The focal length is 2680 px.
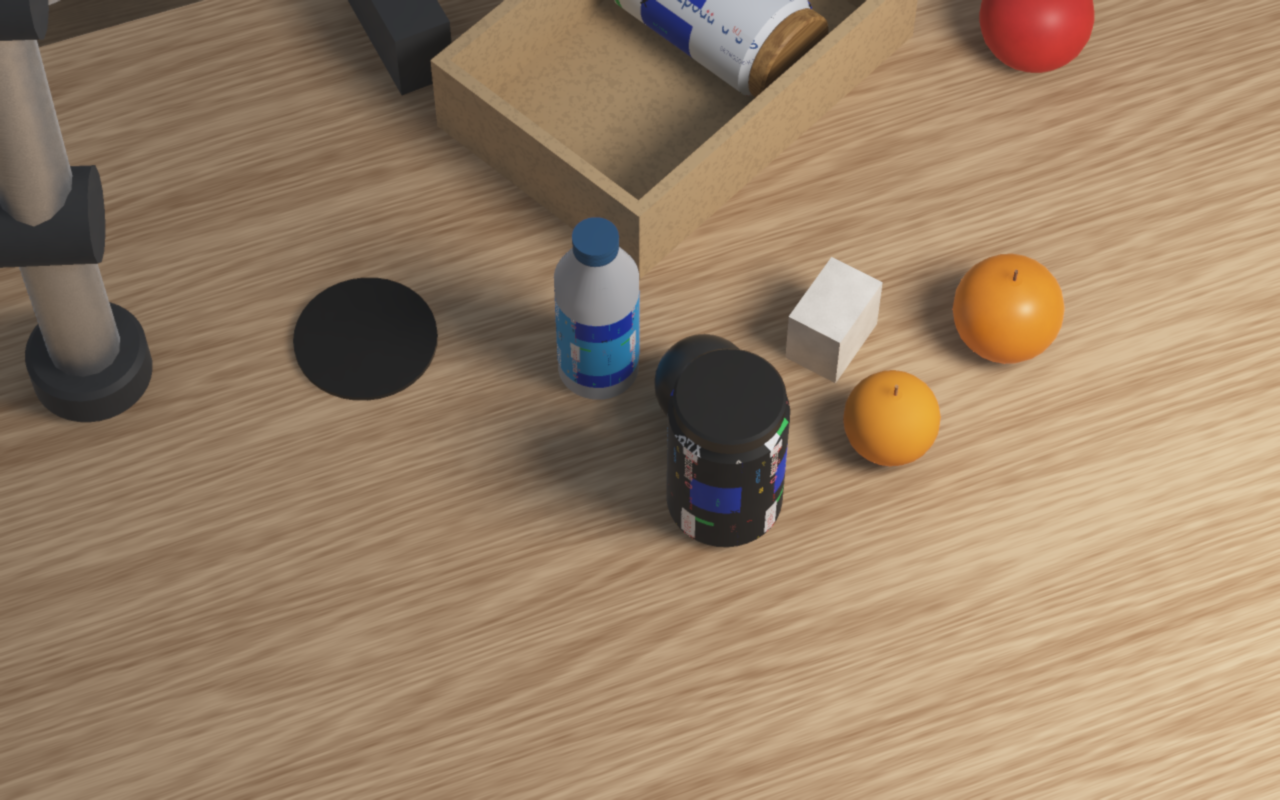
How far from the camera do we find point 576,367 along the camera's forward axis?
5.905 ft

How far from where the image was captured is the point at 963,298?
71.20 inches

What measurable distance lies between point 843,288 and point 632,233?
0.15m

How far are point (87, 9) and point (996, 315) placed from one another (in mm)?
1568

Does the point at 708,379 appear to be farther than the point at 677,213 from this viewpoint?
No

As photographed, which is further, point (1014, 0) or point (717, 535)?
point (1014, 0)

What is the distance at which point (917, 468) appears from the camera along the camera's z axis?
179.9 centimetres

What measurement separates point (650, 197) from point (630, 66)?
187 mm

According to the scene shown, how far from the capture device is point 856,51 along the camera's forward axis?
76.08 inches

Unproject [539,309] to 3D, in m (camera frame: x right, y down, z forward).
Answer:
(-0.070, -0.063, 1.867)

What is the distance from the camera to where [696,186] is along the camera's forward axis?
1.86 metres

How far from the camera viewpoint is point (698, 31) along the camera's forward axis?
192.1 centimetres

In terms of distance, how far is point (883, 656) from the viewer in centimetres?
172.4

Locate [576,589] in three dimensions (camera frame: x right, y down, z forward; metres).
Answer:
(-0.041, 0.124, 1.750)

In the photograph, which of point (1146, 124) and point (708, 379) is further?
point (1146, 124)

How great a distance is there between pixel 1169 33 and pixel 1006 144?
165 mm

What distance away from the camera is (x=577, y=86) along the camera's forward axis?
1.97 m
